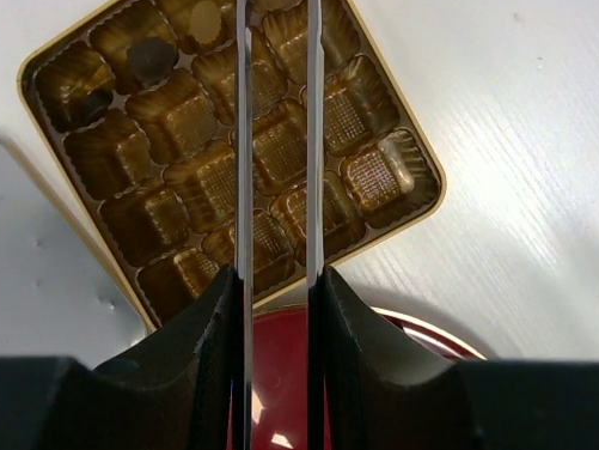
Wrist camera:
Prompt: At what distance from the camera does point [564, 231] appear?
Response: 0.294 metres or so.

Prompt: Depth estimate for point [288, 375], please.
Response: Point [288, 375] sits about 0.314 metres away.

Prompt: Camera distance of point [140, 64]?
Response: Estimated at 0.262 metres.

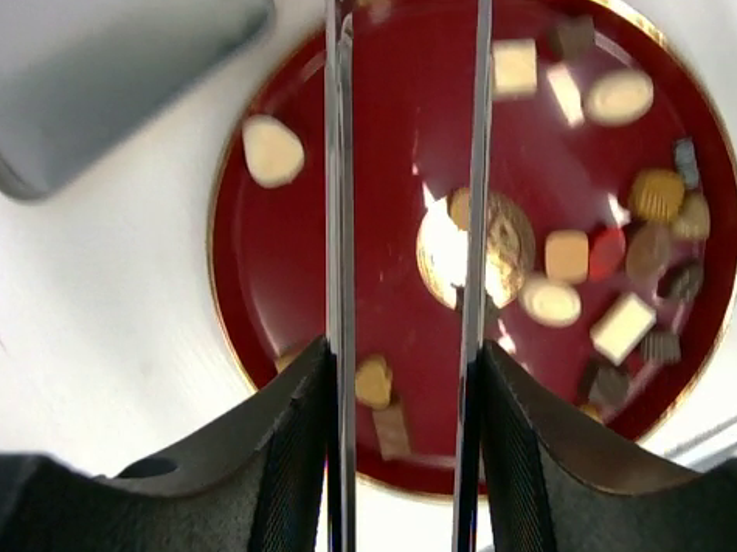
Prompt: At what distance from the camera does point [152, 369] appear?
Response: 0.380 metres or so.

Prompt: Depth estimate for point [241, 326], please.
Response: Point [241, 326] sits about 0.359 metres away.

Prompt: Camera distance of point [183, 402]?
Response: Estimated at 0.383 metres.

